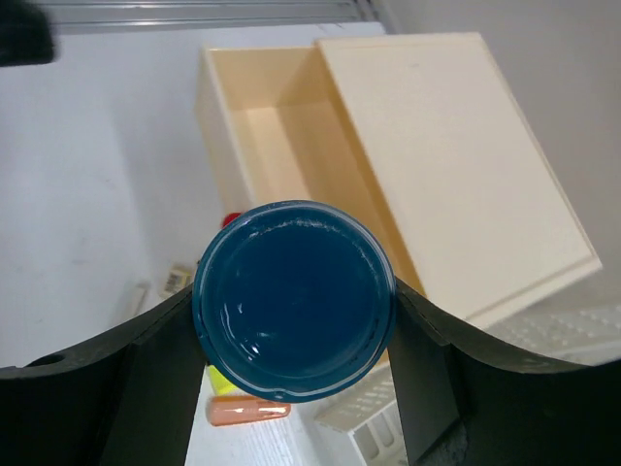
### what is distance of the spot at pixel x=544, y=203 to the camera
approx. 302 mm

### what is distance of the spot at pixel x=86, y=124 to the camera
approx. 436 mm

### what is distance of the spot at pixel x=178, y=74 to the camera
approx. 495 mm

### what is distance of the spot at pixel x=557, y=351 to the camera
approx. 311 mm

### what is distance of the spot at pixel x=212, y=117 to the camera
approx. 255 mm

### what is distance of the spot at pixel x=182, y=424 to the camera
approx. 111 mm

